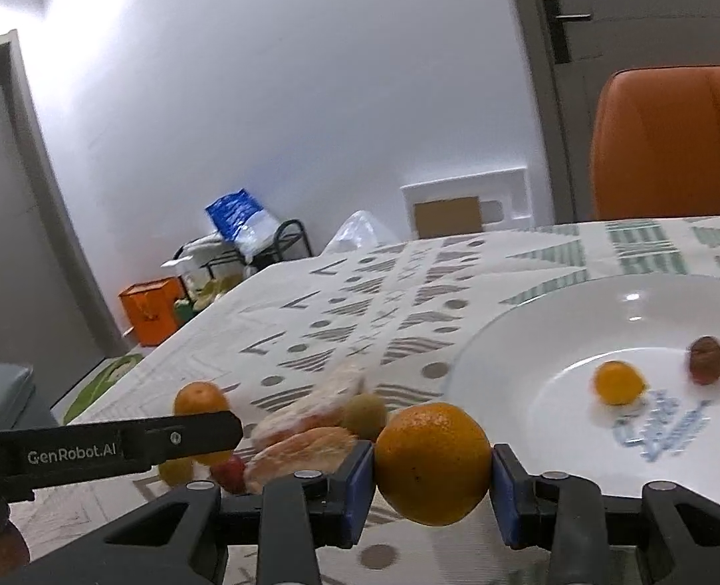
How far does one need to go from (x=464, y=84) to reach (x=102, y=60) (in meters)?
1.83

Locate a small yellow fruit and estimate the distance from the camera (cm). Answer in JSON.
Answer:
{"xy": [618, 382], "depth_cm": 22.7}

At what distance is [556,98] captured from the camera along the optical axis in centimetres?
146.1

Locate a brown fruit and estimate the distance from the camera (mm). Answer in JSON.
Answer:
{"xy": [706, 359], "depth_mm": 213}

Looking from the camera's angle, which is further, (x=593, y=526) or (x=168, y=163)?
(x=168, y=163)

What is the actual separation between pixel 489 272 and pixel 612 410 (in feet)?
0.71

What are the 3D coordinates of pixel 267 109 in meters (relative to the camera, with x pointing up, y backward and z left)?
(0.743, -1.907, 0.392)

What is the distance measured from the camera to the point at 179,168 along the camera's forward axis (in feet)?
7.23

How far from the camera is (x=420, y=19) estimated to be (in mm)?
1529

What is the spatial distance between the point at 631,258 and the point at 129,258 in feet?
8.91

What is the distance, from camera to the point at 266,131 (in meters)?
1.95

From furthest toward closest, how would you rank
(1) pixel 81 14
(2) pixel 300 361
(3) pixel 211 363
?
(1) pixel 81 14 → (3) pixel 211 363 → (2) pixel 300 361

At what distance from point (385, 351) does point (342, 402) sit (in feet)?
0.20

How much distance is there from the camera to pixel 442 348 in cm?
33.5

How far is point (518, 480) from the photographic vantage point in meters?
0.09

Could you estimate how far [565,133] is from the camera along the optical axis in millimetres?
1500

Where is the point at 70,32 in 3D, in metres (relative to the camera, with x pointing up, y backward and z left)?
(1.428, -2.100, 1.637)

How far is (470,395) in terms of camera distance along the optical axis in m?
0.24
